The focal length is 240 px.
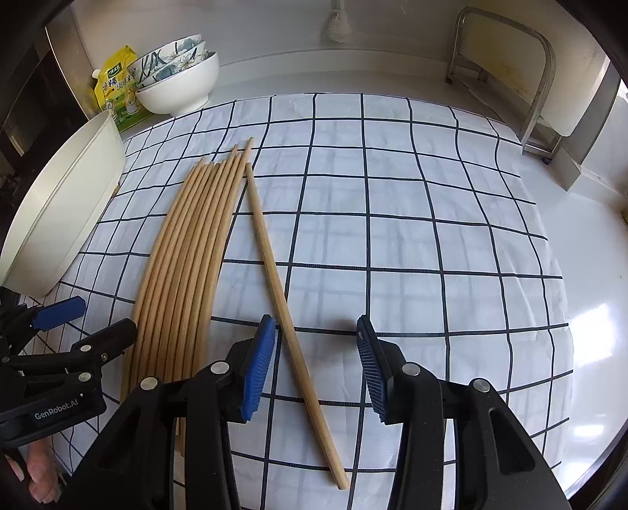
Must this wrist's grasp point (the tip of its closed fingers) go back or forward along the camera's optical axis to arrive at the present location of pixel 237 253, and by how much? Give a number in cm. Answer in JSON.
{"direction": "forward", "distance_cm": 2.5}

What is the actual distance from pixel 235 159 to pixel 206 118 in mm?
104

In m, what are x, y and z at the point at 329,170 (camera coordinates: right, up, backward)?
(0.011, 0.078, -0.182)

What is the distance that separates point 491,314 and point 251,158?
0.739 feet

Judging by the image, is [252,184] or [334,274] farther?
[252,184]

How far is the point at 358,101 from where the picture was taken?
0.634 feet

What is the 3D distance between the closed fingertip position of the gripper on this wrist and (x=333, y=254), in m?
0.050

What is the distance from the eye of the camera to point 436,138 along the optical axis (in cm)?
18.9

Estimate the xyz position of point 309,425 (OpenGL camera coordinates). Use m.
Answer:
(-0.003, -0.082, -0.106)

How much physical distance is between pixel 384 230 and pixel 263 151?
0.437 ft

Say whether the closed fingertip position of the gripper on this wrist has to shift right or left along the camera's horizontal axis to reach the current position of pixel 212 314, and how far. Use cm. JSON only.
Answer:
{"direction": "left", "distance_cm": 6.4}

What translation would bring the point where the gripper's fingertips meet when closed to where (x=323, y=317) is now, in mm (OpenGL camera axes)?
(3, 9, -3)

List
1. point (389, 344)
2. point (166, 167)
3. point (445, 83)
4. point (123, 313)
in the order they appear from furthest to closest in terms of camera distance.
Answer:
point (445, 83) → point (166, 167) → point (123, 313) → point (389, 344)

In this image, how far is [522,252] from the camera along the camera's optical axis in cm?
13.4

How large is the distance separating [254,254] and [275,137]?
130 mm

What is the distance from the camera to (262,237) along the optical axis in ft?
0.508

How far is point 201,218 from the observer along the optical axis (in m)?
0.165

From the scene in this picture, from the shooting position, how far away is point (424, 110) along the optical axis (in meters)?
0.182

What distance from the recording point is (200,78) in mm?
222

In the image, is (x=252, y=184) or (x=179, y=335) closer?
(x=179, y=335)

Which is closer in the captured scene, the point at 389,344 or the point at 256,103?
the point at 389,344

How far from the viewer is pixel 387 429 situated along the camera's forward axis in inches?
4.00

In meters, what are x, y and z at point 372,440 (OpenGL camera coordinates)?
(0.030, -0.090, -0.099)

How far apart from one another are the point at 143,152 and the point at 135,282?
20.4cm

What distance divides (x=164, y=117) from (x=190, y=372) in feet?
1.320

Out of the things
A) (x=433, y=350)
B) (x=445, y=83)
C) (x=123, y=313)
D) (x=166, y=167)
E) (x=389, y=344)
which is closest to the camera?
(x=389, y=344)

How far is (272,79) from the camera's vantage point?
30.1 cm
